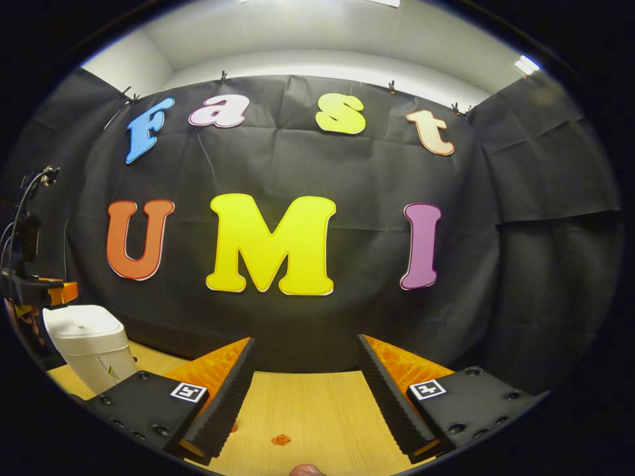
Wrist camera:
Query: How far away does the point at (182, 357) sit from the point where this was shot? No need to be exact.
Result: 52 cm
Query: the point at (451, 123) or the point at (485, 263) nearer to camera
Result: the point at (485, 263)
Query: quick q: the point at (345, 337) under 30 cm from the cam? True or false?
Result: false
